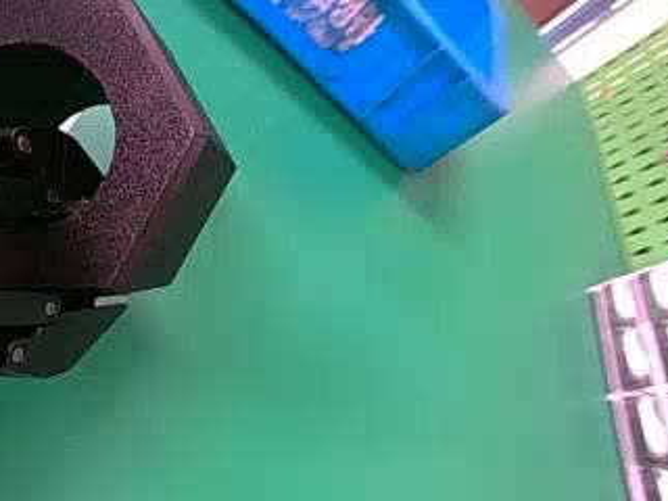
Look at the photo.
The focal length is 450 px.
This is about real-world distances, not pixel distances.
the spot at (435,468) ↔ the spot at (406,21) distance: 32.0 cm
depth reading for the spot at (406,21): 34.0 cm
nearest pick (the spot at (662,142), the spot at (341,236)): The spot at (341,236)
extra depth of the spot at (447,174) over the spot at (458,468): 17.7 cm
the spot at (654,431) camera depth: 47.5 cm
